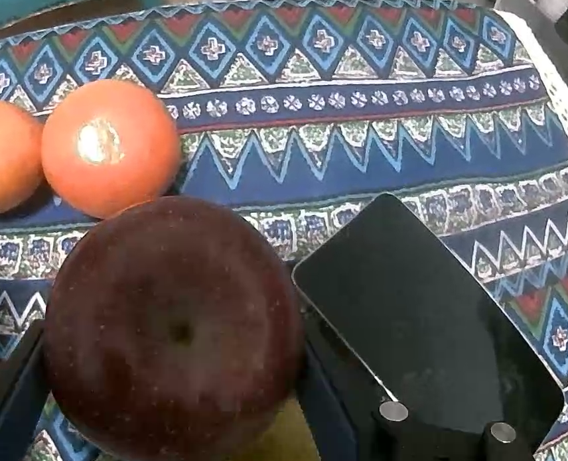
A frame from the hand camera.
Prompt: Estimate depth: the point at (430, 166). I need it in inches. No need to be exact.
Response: Around 9 in.

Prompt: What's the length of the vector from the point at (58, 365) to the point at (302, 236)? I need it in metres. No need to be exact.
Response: Around 0.14 m.

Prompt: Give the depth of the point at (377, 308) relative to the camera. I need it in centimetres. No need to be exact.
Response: Around 19 cm.

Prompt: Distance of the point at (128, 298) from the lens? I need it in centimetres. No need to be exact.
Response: Around 9 cm.

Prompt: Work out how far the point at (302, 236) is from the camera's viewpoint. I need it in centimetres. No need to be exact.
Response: Around 21 cm.

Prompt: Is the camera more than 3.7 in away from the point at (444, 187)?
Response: Yes.

